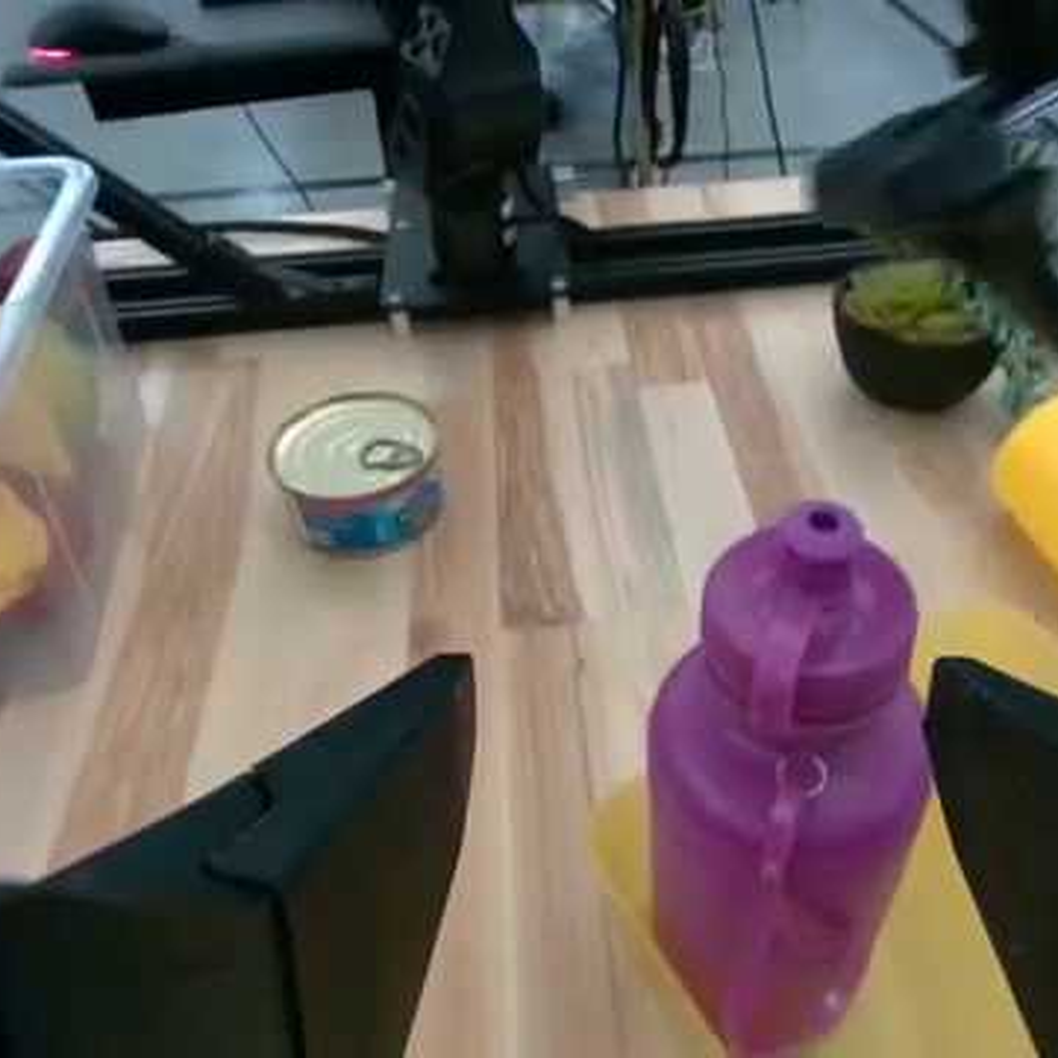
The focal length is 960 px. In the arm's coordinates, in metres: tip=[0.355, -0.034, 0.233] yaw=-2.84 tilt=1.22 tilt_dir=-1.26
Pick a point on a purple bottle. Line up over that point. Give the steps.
Purple bottle: at (783, 780)
Where the gripper would land: below the image
Error right in the image: about 0.025 m
Error up in the image: about 0.058 m
Image right, in the arm's axes = (cos(yaw), sin(yaw)) = (cos(-2.84), sin(-2.84)) = (-0.955, -0.297)
Image up, in the arm's axes = (-sin(yaw), cos(yaw)) = (0.297, -0.955)
Move = error right * image right + error up * image up = 0.025 * (-0.955, -0.297) + 0.058 * (0.297, -0.955) = (-0.007, -0.063) m
Target = tip + move = (0.355, -0.034) + (-0.007, -0.063) = (0.348, -0.097) m
Distance to move = sqrt((-0.007)^2 + (-0.063)^2) = 0.063 m
Already lined up (within 0.02 m)? 0.063 >= 0.02, so no
